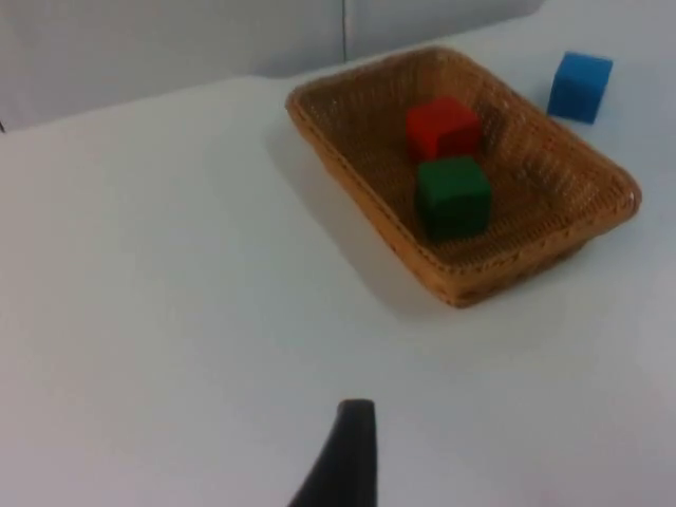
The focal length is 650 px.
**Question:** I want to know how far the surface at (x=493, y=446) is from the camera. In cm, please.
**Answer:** 43.2 cm

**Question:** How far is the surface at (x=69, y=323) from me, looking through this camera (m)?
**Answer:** 0.514 m

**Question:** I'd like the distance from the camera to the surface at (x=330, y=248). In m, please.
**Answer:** 0.562 m

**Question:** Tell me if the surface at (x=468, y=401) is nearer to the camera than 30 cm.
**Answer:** No

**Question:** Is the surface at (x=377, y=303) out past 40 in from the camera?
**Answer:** No

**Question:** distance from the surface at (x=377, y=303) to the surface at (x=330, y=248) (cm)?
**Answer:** 7.4 cm

